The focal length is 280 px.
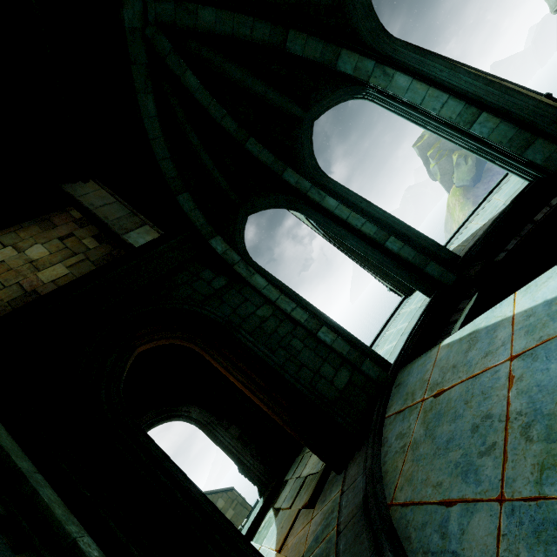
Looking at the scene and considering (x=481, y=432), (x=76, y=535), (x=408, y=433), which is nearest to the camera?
(x=76, y=535)

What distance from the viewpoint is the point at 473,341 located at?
4.25m

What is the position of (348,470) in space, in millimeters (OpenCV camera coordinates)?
(1265, 3464, 5027)

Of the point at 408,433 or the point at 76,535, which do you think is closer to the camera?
the point at 76,535

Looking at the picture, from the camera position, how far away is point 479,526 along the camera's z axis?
2244 mm

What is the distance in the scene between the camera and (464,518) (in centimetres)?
241

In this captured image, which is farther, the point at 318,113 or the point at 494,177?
the point at 494,177

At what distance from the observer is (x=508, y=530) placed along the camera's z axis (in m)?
2.03

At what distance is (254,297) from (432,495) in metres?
4.76

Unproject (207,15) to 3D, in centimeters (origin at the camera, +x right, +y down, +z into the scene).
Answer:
(-146, -542, 574)

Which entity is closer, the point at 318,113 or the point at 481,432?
the point at 481,432

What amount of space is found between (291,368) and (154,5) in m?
7.29

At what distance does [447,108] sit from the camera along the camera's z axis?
629 cm

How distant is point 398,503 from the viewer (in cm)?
332

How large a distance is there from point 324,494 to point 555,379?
452 centimetres

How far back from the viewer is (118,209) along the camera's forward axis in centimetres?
668

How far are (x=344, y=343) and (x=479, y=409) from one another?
338 centimetres

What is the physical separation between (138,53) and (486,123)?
726cm

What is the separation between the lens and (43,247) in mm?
6117

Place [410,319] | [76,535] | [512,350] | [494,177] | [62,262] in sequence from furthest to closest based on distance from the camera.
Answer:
[494,177], [410,319], [62,262], [512,350], [76,535]

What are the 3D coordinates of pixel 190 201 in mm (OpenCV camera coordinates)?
(-2207, -1924, 6957)

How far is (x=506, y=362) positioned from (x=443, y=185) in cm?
7690

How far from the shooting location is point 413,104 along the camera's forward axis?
262 inches
